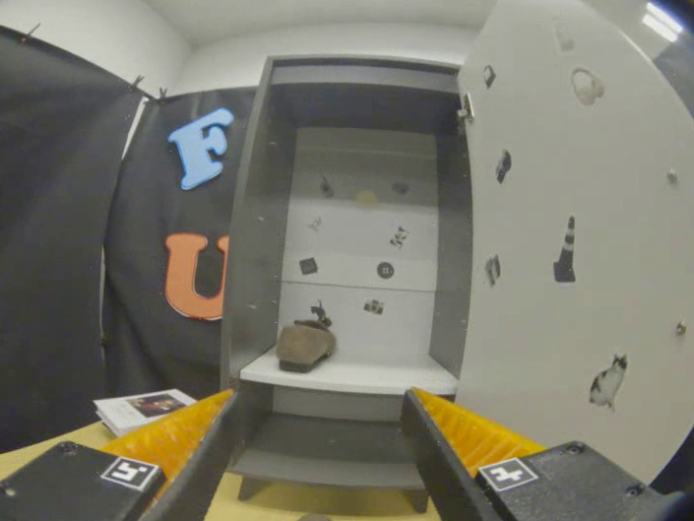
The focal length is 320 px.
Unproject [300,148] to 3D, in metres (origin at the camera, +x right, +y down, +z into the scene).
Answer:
(-0.109, -0.318, 0.731)

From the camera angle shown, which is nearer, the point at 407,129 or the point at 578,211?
the point at 578,211

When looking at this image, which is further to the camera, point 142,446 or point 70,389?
point 70,389

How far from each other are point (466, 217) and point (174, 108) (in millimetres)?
1249

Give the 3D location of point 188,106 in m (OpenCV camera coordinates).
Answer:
(-0.636, -0.744, 1.045)

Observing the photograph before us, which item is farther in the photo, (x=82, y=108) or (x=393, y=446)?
(x=82, y=108)

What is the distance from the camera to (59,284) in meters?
0.721

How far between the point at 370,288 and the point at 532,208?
43.7 cm

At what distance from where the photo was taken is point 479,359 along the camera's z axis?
1.260ft

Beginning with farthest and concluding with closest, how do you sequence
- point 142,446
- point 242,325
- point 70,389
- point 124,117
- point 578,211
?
1. point 124,117
2. point 70,389
3. point 242,325
4. point 578,211
5. point 142,446

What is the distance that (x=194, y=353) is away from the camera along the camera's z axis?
35.40 inches

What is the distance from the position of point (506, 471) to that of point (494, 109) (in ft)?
1.485

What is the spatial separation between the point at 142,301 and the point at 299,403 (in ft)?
2.224

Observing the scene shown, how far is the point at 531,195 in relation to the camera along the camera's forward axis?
0.960 feet

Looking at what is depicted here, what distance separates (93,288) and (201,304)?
17.68 inches

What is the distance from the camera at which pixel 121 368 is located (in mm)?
885

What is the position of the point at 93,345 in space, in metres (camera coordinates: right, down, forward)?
(-0.912, 0.350, 0.831)

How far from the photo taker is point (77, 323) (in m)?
0.779

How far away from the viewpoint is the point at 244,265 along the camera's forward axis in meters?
0.479

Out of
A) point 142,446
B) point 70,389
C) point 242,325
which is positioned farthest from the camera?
point 70,389

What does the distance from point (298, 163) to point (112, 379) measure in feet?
3.659

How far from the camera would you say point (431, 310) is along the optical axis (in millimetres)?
673

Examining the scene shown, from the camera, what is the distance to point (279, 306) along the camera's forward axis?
2.209 feet
